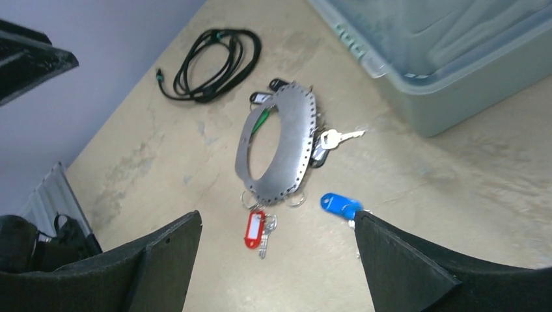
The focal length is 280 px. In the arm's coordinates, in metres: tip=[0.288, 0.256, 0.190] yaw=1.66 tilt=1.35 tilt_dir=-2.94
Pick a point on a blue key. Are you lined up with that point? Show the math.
Blue key: at (339, 205)
Spot straight below the gripper: (354, 260)
Gap right in the picture ~ -0.008 m
Gap up in the picture ~ 0.058 m
Picture right, in the arm's axes = (cos(yaw), sin(yaw)) = (cos(1.66), sin(1.66)) = (-0.089, 0.996)
Picture up, in the arm's axes = (-sin(yaw), cos(yaw)) = (-0.996, -0.089)
Move = gap right * picture right + gap up * picture up = -0.008 * (-0.089, 0.996) + 0.058 * (-0.996, -0.089) = (-0.057, -0.013) m
New position = tip + move = (0.288, 0.256) + (-0.057, -0.013) = (0.231, 0.243) m
Distance to move = sqrt((-0.057)**2 + (-0.013)**2) = 0.058 m
Lined up (within 0.02 m)? 0.058 >= 0.02, so no
